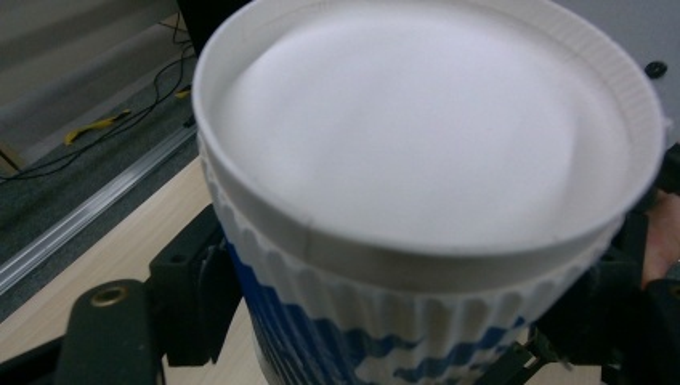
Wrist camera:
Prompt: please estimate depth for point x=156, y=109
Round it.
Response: 1.64 meters

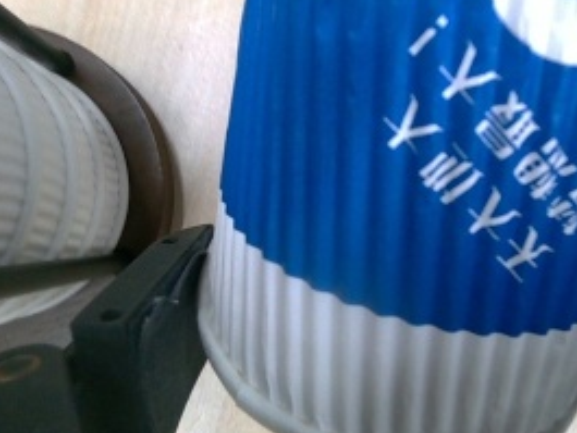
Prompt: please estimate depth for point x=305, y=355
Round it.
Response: 0.05 meters

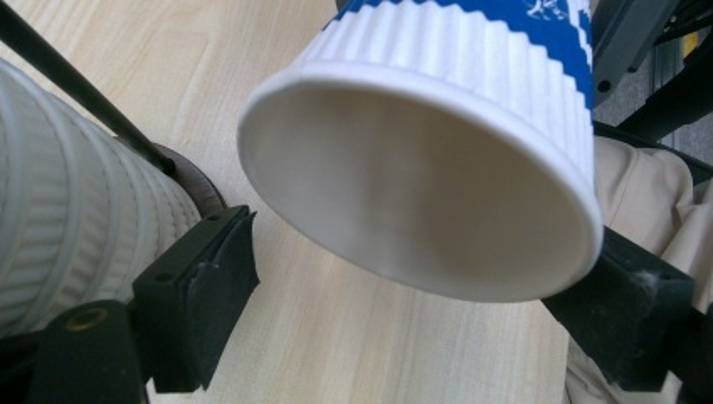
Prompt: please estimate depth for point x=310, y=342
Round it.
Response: 0.17 meters

